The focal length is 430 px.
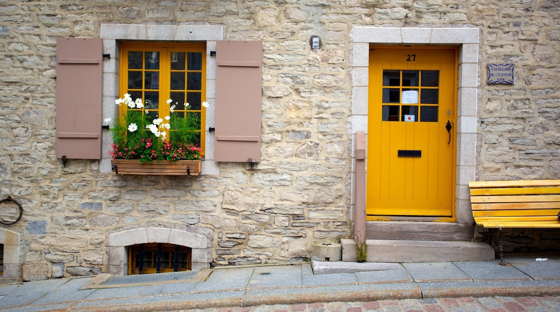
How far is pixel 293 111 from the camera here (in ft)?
16.1

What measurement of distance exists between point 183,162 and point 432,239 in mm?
2894

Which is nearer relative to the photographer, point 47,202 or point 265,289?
point 265,289

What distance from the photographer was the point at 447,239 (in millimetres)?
4820

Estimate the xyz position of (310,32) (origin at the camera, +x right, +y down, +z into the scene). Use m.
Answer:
(0.35, -1.41, 4.89)

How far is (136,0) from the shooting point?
4965mm

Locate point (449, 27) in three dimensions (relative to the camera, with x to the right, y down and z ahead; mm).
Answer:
(1902, -1449, 4828)

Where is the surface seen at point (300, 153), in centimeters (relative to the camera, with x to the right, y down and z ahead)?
(24, -3, 491)

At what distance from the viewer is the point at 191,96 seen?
511 cm

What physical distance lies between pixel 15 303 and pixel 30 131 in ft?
6.30

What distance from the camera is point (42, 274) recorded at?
5.02m

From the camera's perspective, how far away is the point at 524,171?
4.82 meters

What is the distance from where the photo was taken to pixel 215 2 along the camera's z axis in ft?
16.2

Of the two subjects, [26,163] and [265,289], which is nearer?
[265,289]

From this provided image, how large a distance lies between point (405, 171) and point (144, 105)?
3201 millimetres

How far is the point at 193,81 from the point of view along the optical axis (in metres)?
5.11

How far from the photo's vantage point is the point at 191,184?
4945 mm

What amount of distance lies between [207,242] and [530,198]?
360 cm

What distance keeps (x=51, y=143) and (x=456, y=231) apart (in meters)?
4.73

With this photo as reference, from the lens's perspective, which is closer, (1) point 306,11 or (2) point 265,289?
(2) point 265,289

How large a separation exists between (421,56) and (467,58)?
19.8 inches
